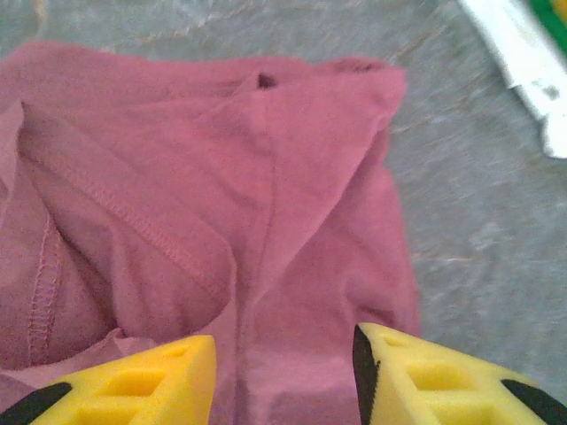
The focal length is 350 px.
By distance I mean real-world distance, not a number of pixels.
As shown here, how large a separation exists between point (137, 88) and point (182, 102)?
0.079ft

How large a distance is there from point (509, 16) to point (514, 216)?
14.1 centimetres

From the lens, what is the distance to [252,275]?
15.4 centimetres

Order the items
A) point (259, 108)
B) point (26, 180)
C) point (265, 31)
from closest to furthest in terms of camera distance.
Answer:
point (26, 180), point (259, 108), point (265, 31)

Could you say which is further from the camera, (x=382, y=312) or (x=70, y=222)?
(x=382, y=312)

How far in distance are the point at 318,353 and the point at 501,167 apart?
175 mm

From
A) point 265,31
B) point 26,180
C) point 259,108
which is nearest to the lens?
point 26,180

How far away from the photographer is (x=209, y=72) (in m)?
0.20

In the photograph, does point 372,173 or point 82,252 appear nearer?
point 82,252

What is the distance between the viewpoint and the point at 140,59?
0.612ft

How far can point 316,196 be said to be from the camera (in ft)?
0.55

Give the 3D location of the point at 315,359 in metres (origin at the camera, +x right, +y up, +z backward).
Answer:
(0.017, -0.069, -0.164)

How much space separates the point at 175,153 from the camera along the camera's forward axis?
0.18 m

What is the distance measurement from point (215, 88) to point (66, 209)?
9.9cm

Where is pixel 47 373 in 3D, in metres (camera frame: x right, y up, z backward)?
(-0.079, -0.054, -0.117)

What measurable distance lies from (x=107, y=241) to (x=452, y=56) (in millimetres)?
250

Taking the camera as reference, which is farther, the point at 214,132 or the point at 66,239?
the point at 214,132

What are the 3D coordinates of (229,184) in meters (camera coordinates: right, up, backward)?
(-0.024, 0.014, -0.172)

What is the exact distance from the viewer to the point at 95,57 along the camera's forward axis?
0.18 metres

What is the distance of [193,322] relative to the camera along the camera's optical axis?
147 mm

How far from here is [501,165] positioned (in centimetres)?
23.1

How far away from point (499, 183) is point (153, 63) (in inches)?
8.86

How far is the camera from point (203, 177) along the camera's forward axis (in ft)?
0.57
